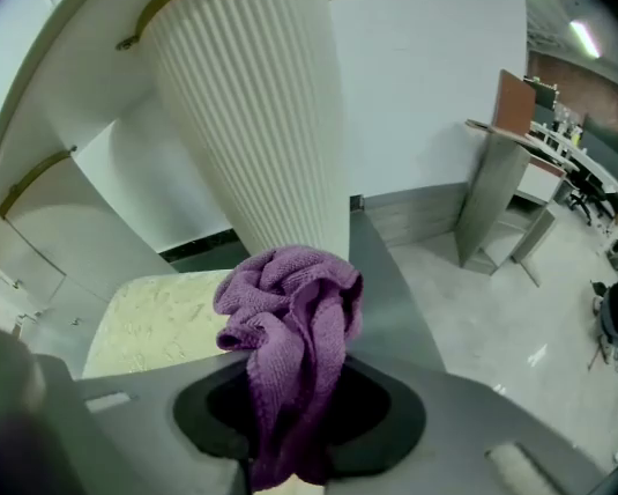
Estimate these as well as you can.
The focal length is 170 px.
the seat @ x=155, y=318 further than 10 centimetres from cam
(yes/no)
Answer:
yes
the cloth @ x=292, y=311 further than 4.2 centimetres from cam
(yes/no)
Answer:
yes
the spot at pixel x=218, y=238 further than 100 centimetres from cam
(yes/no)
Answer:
no
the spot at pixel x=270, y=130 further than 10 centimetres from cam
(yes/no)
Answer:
yes
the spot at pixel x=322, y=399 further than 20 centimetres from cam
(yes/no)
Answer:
no
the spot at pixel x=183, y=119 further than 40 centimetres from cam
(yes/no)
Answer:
no
